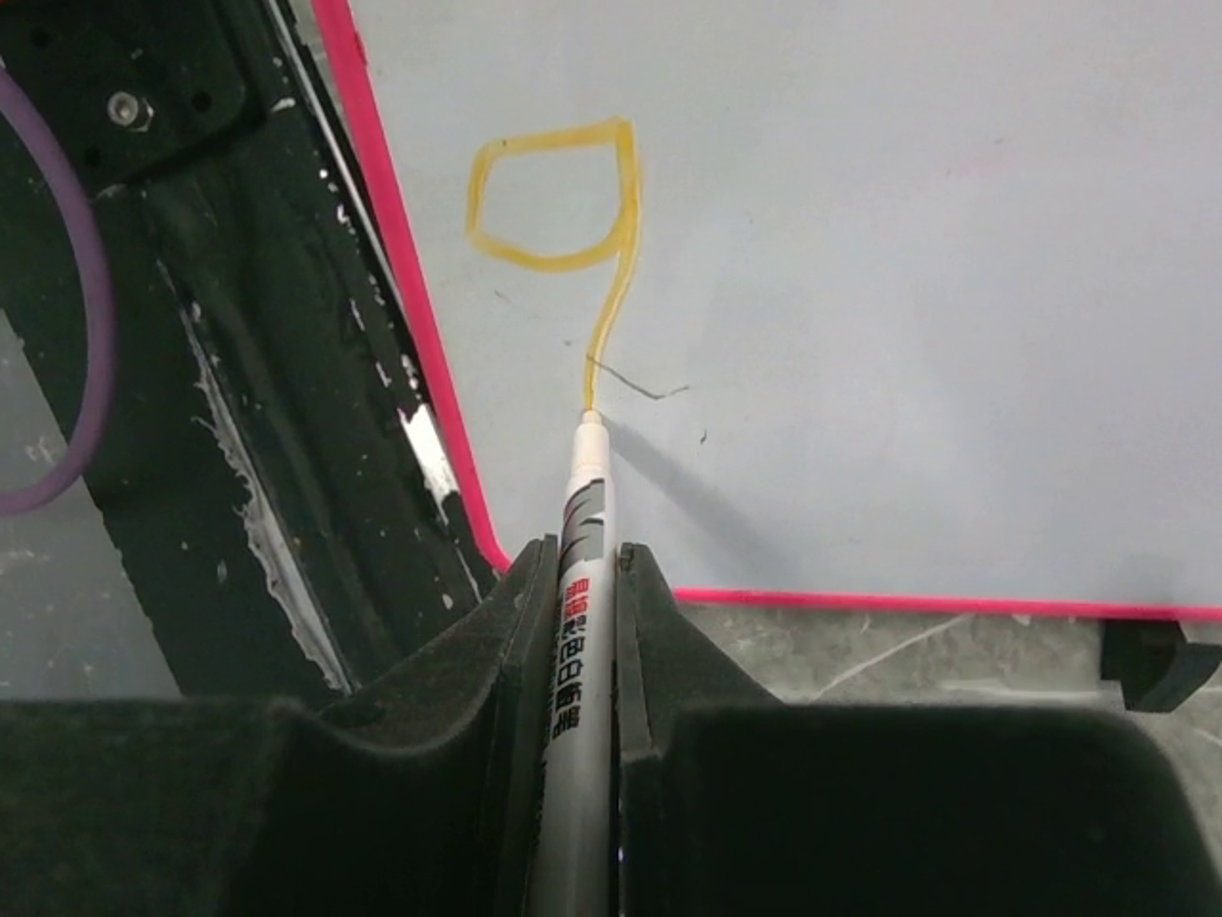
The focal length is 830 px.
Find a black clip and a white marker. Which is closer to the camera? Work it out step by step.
Black clip: pixel (1161, 667), depth ~ 22.0 cm
White marker: pixel (569, 874), depth ~ 8.2 cm
Compare the depths: 8.2 < 22.0
Closer to the camera: white marker
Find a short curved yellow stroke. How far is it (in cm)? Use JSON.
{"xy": [621, 243], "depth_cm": 14.8}
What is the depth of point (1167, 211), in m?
0.14
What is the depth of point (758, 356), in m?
0.17
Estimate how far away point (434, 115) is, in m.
0.13
